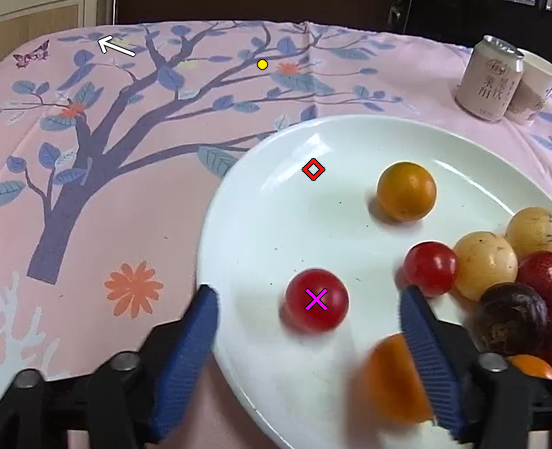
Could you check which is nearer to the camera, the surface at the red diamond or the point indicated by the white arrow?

the surface at the red diamond

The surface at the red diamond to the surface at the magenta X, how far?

10.5 cm

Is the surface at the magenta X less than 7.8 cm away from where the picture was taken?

no

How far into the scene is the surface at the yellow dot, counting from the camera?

36.4 cm

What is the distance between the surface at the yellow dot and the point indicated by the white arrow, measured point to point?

22.9 cm

